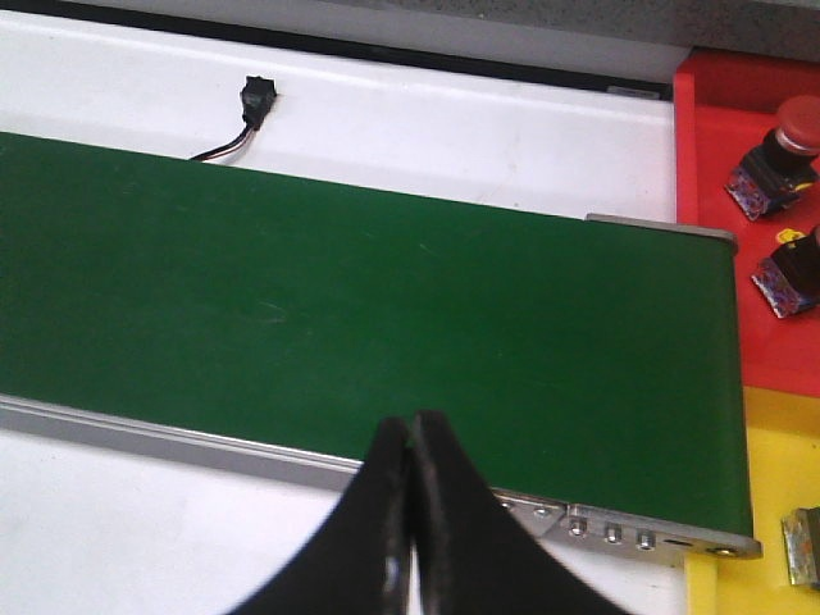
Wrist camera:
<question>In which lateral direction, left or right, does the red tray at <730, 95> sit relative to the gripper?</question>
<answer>Right, that's it.</answer>
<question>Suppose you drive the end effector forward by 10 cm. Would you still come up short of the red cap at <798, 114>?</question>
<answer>Yes</answer>
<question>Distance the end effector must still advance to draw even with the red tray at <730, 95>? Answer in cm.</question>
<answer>Looks like 37.7 cm.</answer>
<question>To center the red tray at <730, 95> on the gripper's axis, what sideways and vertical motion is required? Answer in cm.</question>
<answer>Move 22.5 cm to the right and 4.4 cm up.</answer>
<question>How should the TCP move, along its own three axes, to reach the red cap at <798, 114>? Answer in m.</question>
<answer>Measured from the fingertips in the gripper's own frame, the red cap at <798, 114> lies 0.217 m to the right, 0.039 m up and 0.276 m forward.</answer>
